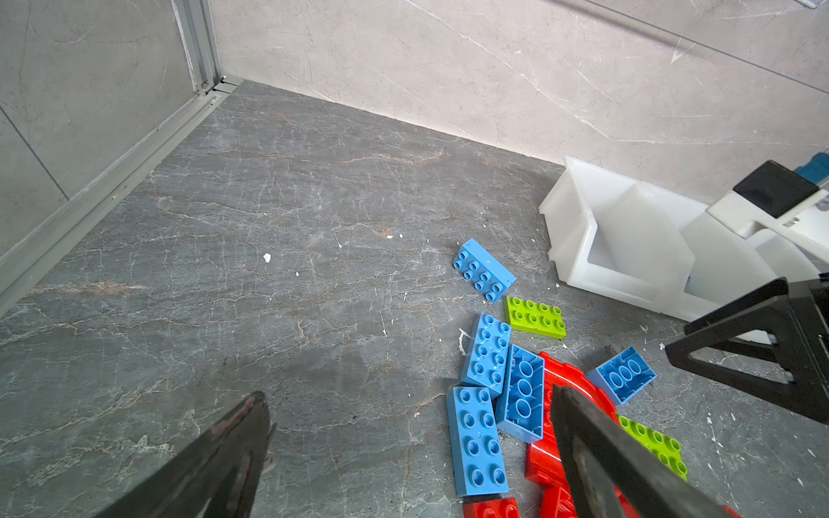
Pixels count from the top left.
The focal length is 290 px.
How wide is the blue brick near column 473, row 432 from the gripper's point of view, in m? Leave out the unit. Answer: 0.035
For my depth test, please say which of the lime green studded plastic brick near column 531, row 317 and the blue brick near column 473, row 432 is the farther object. Answer: lime green studded plastic brick
Based on this photo, what's the distance between the lime green studded plastic brick near column 531, row 317 and the blue brick near column 473, row 432, in m? Leave out the unit. Answer: 0.136
